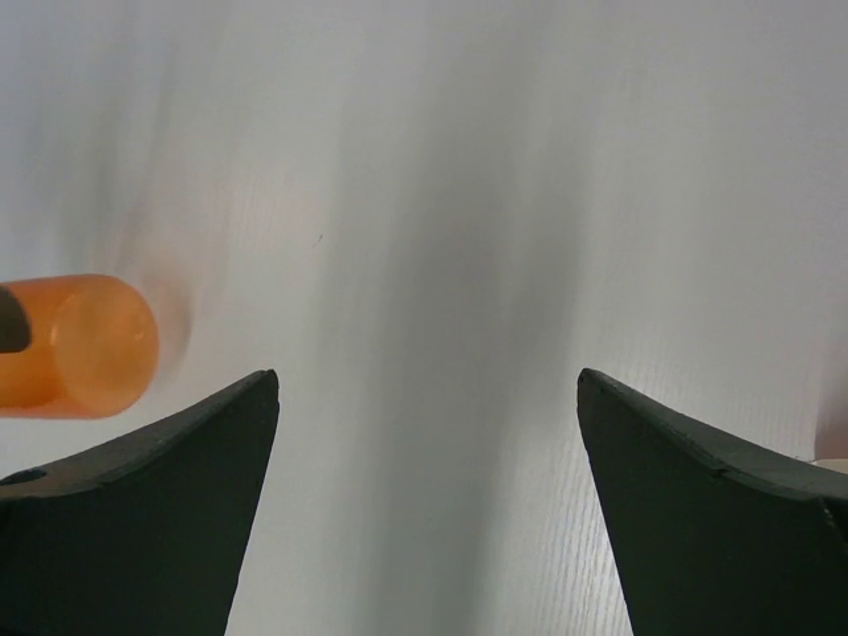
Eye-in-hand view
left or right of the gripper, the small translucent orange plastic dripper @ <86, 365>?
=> Left.
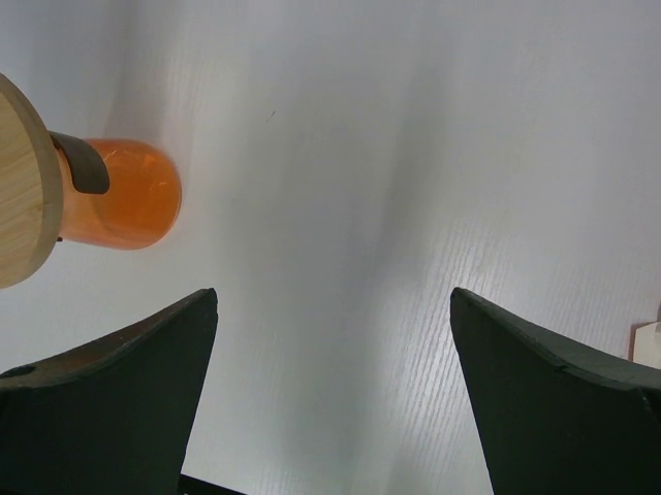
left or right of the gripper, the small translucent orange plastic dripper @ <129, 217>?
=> Left.
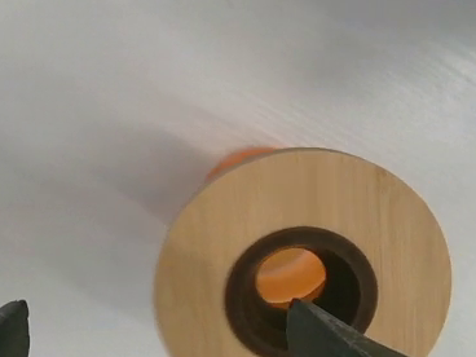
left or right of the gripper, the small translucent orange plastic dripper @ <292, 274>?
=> Right.
